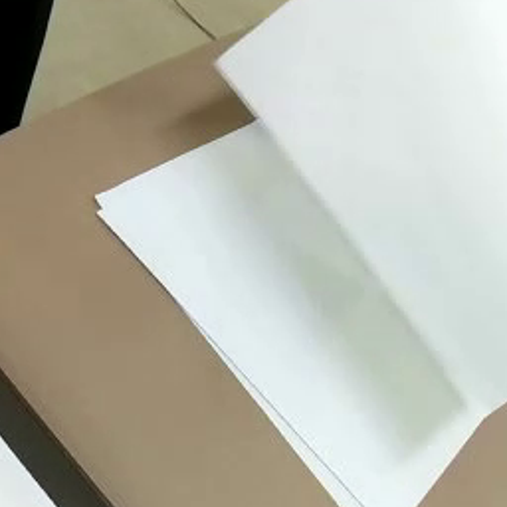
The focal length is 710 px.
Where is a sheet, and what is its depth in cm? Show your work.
Position in the image: (224, 222)
Edge pixels: (171, 160), (442, 470)
Size in pixels = sqrt((442 - 171)^2 + (470 - 160)^2) = 412 px
Physical size ≈ 30.2 cm
Depth = focal length * physical size / size in pixels = 710 * 30.2 / 412 = 52.0 cm
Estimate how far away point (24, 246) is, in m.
0.458
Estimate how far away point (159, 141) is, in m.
0.526
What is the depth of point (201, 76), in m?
0.570
